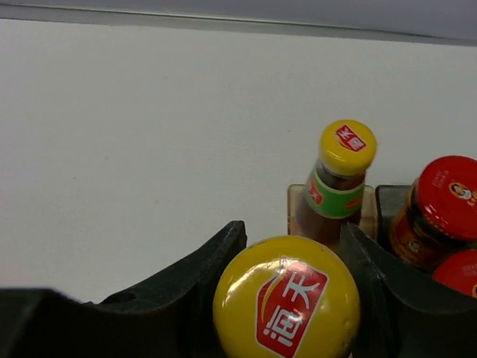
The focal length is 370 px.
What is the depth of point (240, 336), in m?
0.078
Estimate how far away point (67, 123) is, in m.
0.432
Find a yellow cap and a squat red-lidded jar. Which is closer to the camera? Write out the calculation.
Yellow cap: pixel (287, 296), depth ≈ 7.8 cm
Squat red-lidded jar: pixel (457, 207), depth ≈ 25.0 cm
Compare the depths: 7.8 < 25.0
Closer to the camera: yellow cap
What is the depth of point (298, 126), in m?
0.444
